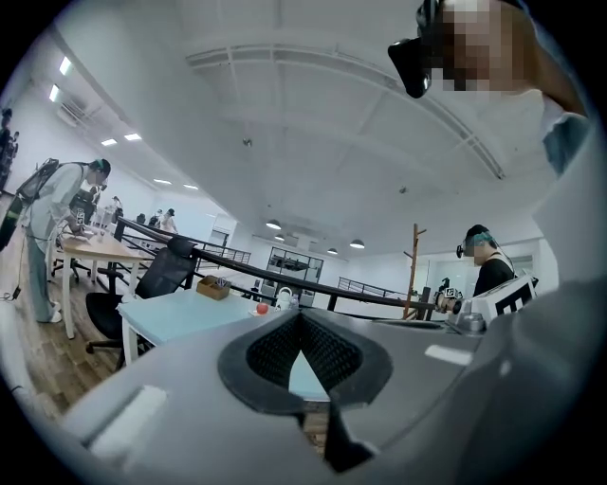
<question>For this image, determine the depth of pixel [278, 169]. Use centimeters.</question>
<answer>377.2 centimeters</answer>
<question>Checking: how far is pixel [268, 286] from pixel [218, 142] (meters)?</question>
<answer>7.381 meters</answer>
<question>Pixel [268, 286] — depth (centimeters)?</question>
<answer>806.8 centimeters</answer>
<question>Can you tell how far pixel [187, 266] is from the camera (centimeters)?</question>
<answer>101.3 centimeters</answer>
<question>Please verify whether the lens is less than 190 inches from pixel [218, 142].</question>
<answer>yes</answer>
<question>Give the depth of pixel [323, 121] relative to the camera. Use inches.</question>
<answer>83.9 inches</answer>
